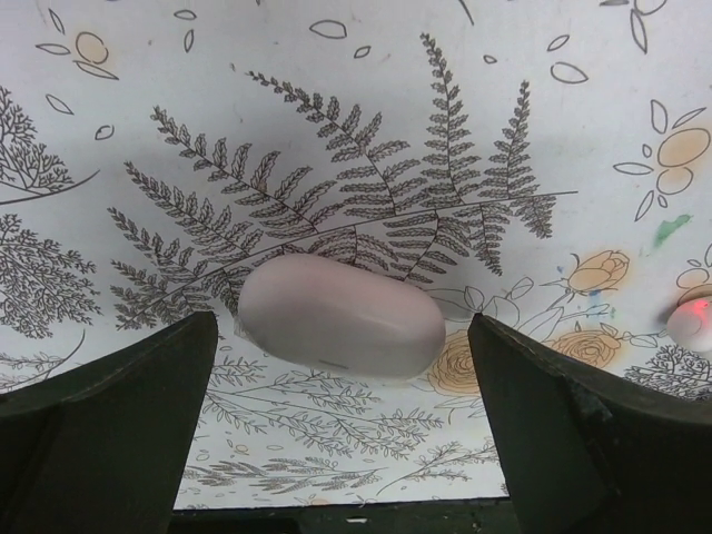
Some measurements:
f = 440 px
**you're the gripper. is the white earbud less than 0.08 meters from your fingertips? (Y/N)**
N

